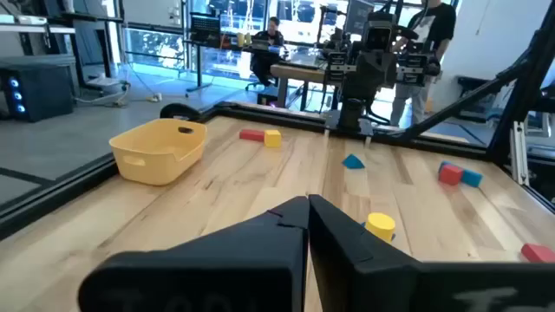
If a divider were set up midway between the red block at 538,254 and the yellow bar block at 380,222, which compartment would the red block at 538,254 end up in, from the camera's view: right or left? Right
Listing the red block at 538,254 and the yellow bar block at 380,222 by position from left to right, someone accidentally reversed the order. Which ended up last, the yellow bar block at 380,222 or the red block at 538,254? The yellow bar block
